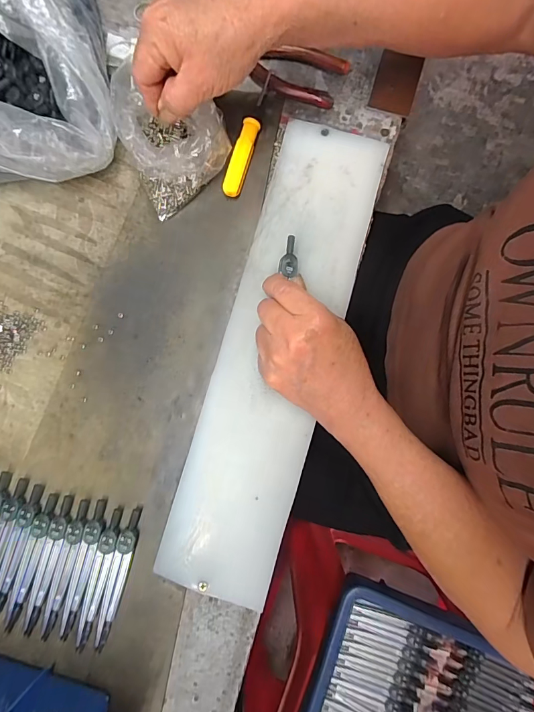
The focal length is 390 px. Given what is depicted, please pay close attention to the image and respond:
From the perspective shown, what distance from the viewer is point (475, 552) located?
262 mm

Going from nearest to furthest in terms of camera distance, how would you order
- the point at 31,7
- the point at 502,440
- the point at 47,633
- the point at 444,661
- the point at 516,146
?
the point at 502,440
the point at 31,7
the point at 47,633
the point at 444,661
the point at 516,146

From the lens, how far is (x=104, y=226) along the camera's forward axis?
0.353 meters

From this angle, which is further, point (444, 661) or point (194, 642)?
point (444, 661)

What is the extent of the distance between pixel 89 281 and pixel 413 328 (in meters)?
0.302

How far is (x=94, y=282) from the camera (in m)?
0.347

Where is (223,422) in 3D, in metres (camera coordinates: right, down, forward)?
(-0.036, 0.055, 0.325)

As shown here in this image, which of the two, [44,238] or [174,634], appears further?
[44,238]

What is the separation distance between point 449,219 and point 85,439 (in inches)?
17.96

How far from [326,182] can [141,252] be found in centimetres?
17.6

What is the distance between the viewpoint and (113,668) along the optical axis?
312 millimetres

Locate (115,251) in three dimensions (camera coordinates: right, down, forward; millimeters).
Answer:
(-136, -94, 350)

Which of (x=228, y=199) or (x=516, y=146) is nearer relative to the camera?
(x=228, y=199)

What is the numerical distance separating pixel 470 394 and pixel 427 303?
0.126 m

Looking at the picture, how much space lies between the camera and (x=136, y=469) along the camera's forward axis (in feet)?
1.077

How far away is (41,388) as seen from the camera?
1.118 ft

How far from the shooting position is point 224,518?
311 mm

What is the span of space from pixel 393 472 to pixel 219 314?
0.188 meters

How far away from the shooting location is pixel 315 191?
0.337 m

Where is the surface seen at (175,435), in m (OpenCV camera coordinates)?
(-0.077, 0.067, 0.330)

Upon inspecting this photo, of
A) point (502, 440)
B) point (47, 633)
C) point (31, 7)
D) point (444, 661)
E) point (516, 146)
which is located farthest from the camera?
point (516, 146)

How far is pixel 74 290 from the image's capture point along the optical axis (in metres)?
0.347

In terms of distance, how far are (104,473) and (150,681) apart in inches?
6.48
